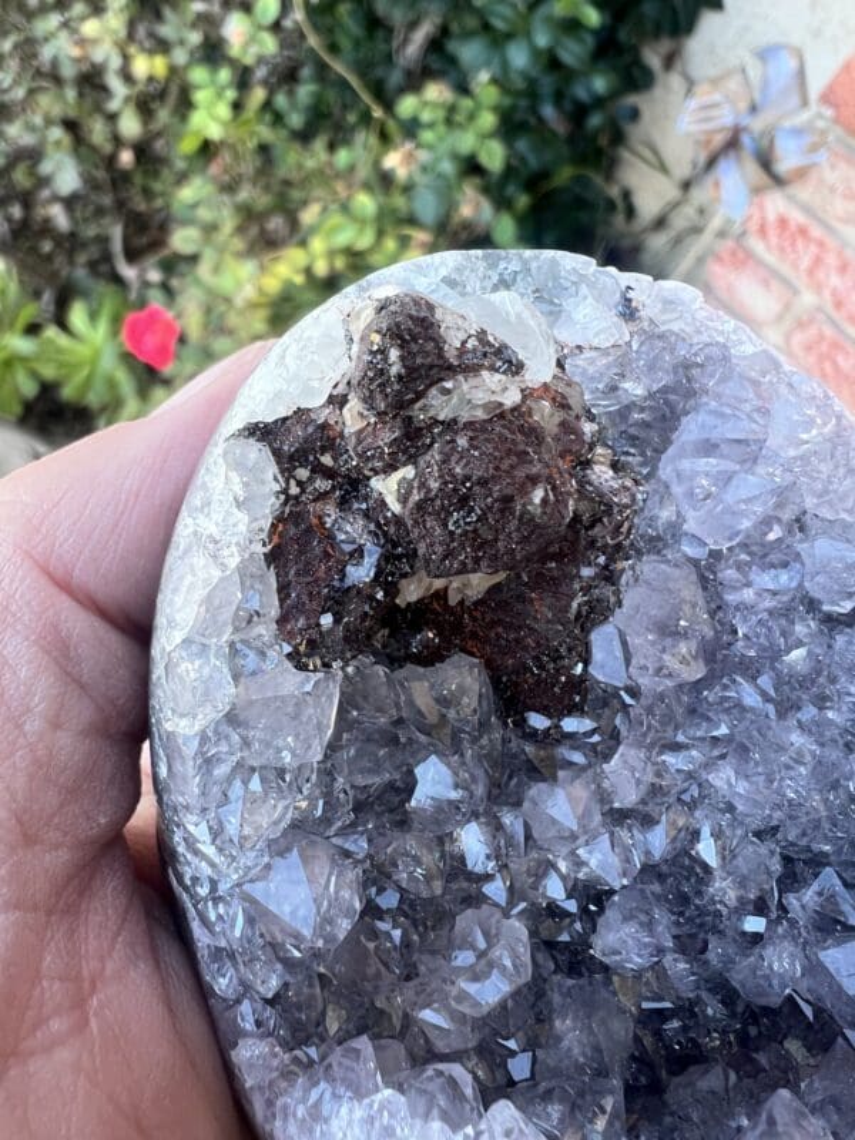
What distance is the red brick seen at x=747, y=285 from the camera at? 2.13 m.
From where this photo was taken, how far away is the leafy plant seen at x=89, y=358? 2.14 m.
